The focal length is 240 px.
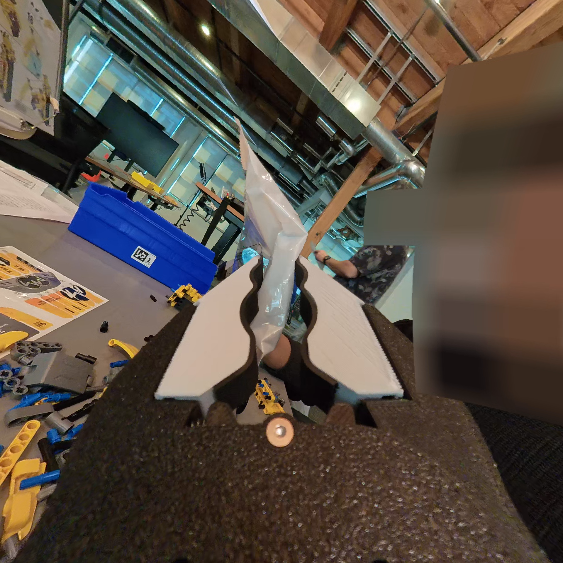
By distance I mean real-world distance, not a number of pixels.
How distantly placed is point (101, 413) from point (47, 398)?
0.563 feet

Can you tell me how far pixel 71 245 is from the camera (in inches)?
16.06

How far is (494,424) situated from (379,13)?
3379 mm

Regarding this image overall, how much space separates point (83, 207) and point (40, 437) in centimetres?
43.6

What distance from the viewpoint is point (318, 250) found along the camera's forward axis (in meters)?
2.089

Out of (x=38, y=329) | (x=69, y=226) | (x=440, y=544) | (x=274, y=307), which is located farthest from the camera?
(x=69, y=226)

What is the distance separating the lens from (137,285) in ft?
1.442

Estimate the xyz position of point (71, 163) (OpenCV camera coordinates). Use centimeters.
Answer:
(-156.8, -88.3, 176.8)

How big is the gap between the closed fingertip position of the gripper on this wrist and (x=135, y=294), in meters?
0.356

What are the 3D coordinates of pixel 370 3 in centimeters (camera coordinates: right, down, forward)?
(82.8, -258.8, 219.7)

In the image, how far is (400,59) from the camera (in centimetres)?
252.7

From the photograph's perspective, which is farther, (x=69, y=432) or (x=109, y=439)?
(x=69, y=432)

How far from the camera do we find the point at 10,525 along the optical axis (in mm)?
112

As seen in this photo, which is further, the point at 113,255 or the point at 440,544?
the point at 113,255

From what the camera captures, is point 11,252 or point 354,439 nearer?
point 354,439

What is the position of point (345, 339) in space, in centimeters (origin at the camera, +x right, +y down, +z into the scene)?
(2.2, 2.0, 8.0)

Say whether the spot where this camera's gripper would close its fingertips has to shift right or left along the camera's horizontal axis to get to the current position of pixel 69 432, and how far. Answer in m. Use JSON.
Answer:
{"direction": "left", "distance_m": 0.147}

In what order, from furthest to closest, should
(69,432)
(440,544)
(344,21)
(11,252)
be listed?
(344,21), (11,252), (69,432), (440,544)

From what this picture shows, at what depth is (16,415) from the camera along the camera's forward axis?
0.492ft

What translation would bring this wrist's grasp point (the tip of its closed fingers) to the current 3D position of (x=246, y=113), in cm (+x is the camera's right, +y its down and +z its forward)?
(-64.7, -309.4, 420.6)

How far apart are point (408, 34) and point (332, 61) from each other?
0.725m

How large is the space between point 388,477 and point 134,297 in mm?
434

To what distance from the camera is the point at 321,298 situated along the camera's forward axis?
0.099 metres

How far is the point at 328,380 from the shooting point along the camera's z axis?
2.65 inches

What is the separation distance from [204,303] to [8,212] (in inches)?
19.36

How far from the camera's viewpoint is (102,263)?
0.422 m

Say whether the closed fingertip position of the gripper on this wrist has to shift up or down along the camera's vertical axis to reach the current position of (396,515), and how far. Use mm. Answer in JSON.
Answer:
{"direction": "down", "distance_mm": 55}
